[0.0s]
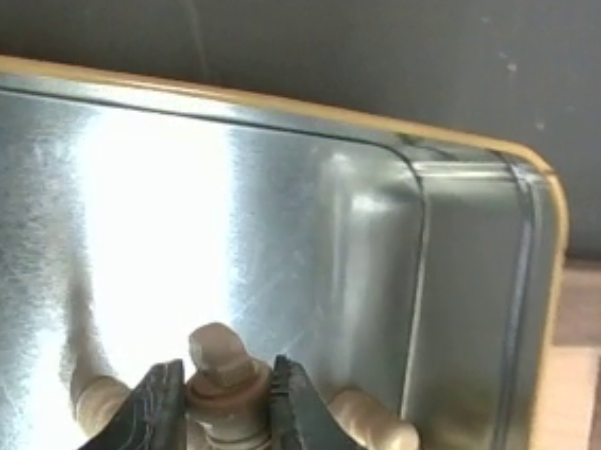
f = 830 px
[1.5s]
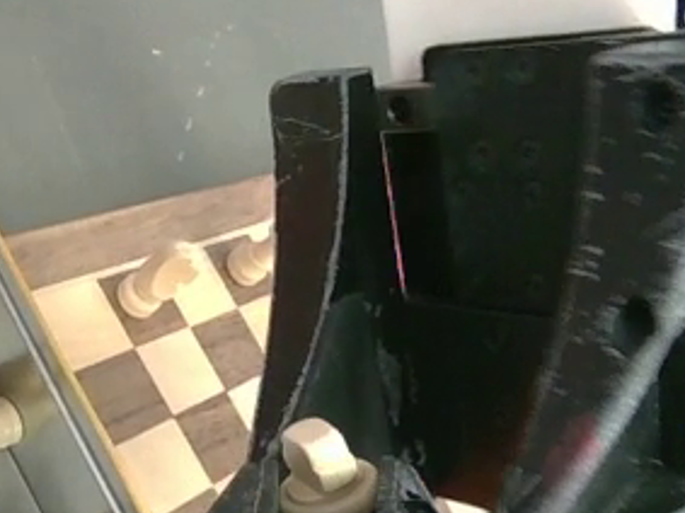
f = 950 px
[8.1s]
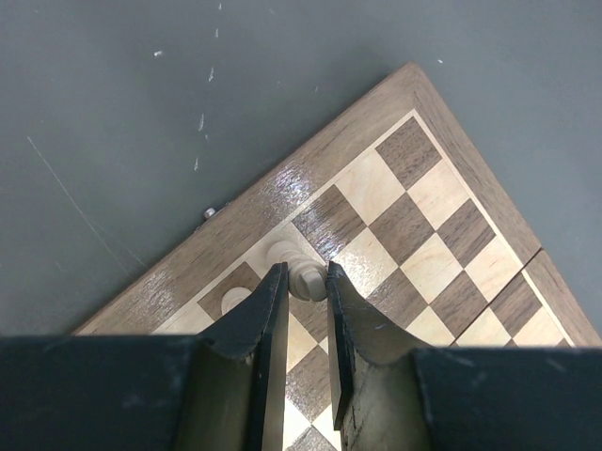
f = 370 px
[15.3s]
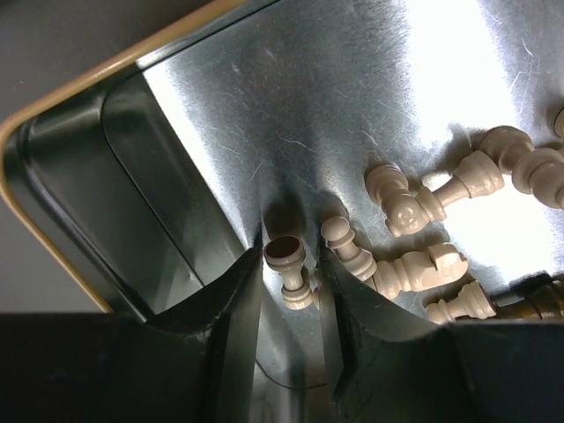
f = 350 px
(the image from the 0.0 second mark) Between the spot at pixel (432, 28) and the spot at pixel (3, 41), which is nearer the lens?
spot at pixel (3, 41)

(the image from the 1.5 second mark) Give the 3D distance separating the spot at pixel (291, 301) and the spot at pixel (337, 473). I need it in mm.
52

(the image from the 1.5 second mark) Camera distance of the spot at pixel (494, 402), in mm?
194

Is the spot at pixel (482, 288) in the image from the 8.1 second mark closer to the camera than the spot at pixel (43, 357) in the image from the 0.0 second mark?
no

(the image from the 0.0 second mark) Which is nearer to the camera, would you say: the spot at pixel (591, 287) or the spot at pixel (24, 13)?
spot at pixel (24, 13)

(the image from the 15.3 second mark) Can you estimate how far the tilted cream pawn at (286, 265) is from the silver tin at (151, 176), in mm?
65

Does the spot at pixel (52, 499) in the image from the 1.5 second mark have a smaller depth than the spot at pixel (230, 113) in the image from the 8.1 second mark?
no

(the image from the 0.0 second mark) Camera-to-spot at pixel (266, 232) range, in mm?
218

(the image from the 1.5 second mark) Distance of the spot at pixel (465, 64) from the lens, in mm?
180

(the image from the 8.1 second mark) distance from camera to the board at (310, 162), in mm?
192

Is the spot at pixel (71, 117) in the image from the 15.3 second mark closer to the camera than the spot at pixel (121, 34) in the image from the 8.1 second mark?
yes

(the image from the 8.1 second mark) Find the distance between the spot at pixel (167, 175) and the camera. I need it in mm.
197

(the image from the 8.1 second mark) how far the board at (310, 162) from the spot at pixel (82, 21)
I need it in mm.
136

